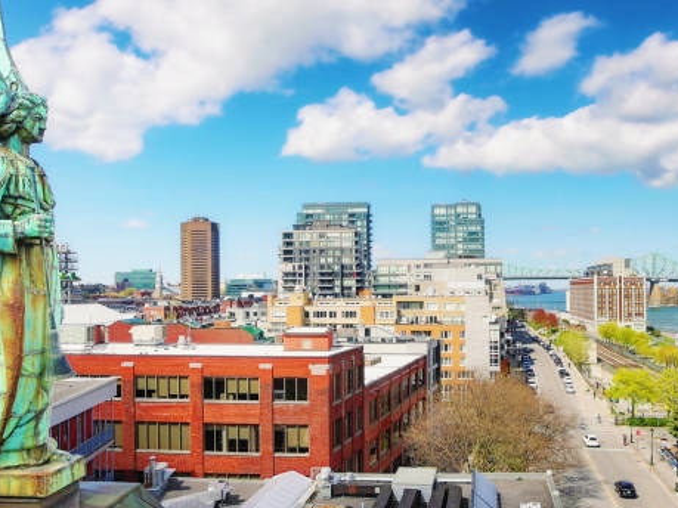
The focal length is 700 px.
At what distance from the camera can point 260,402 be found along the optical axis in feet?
145

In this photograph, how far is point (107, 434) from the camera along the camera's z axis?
39066 mm

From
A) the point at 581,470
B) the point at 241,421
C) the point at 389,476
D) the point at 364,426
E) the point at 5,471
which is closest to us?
the point at 5,471

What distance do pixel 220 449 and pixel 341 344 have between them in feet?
47.9

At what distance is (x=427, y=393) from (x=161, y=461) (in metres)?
37.4

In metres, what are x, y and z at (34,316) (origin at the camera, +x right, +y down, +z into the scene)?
(-5.94, 1.23, 13.66)

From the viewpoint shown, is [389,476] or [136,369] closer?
[389,476]

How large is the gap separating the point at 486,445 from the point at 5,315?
47653 mm

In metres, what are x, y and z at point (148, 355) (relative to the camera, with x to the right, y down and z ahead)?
(-12.29, 6.53, 45.17)

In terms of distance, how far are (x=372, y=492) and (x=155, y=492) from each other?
36.6ft

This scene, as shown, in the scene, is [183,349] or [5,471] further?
[183,349]

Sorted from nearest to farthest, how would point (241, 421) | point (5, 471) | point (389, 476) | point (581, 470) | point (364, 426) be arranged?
point (5, 471) → point (389, 476) → point (241, 421) → point (364, 426) → point (581, 470)

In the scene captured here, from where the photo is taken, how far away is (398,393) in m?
63.0

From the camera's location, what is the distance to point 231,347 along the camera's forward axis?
50054mm

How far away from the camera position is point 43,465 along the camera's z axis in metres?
13.5

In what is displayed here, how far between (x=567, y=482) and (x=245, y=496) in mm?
41555

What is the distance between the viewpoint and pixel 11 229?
519 inches

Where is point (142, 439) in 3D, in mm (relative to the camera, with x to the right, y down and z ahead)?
(-12654, 11944, 45100)

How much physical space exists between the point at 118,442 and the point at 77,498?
3284cm

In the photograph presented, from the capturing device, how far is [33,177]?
14.2 metres

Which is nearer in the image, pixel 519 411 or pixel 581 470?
pixel 519 411

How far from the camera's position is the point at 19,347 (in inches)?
528

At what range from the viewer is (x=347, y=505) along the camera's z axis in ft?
98.2
